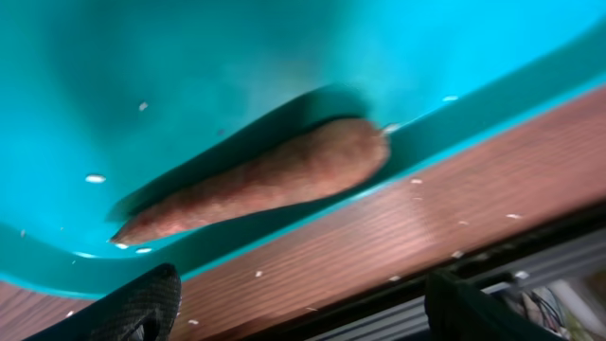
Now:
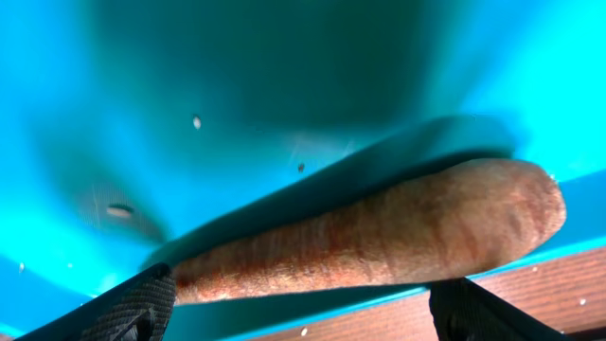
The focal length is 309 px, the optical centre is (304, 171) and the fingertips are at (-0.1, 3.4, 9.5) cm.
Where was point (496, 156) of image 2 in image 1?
[351, 117]
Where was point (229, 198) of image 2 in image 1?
[169, 156]
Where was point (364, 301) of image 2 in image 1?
[283, 227]
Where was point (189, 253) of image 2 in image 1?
[147, 200]
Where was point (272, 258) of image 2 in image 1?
[207, 194]
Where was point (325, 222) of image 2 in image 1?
[241, 167]
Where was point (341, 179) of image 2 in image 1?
[251, 138]
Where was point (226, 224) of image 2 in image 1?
[174, 178]
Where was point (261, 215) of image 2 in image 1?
[200, 169]
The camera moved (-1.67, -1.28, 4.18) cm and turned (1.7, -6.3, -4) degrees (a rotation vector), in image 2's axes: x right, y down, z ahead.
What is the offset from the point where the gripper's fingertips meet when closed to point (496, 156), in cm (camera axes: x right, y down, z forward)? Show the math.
Match in image 1: (351, 117)
Lens distortion: small
Corrected for the turn = (351, 117) rotated by (-1.7, 6.3, 4) degrees = (390, 130)
Parallax in x = 390 - 496 = -106 px
Pixels from centre = 390 - 304 = 86 px
Depth = (focal length · move right - pixels from centre · move ahead) / parallax = (309 · (-1.67) - 86 · 4.18) / (-106) = (-516.03 - 359.48) / (-106) = -875.51 / (-106) = 8.3 cm
Right of the camera = (x - centre x) · depth / focal length = (496 - 304) · 8.3 / 309 = 5.2 cm
Down from the camera = (y - centre y) · depth / focal length = (156 - 171) · 8.3 / 309 = -0.4 cm
From the fingertips = (right, down, depth) - fingertips = (5.2, -0.4, 8.3) - (-0.1, 3.4, 9.5) = (5.3, -3.8, -1.2) cm
Between the fingers? no
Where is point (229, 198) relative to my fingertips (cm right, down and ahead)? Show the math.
Match in image 1: (169, 156)
Lens distortion: small
Corrected for the turn = (169, 156) rotated by (-1.7, 6.3, 4) degrees = (209, 158)
Parallax in y = 158 - 198 = -40 px
Pixels from centre = 158 - 171 = -13 px
Depth = (focal length · move down - pixels from centre · move ahead) / parallax = (309 · (-1.28) - (-13) · 4.18) / (-40) = (-395.52 - (-54.34)) / (-40) = -341.18 / (-40) = 8.5 cm
Right of the camera = (x - centre x) · depth / focal length = (229 - 304) · 8.5 / 309 = -2.1 cm
Down from the camera = (y - centre y) · depth / focal length = (198 - 171) · 8.5 / 309 = 0.7 cm
From the fingertips = (right, down, depth) - fingertips = (-2.1, 0.7, 8.5) - (-0.1, 3.4, 9.5) = (-2.0, -2.7, -1.0) cm
Between the fingers? no
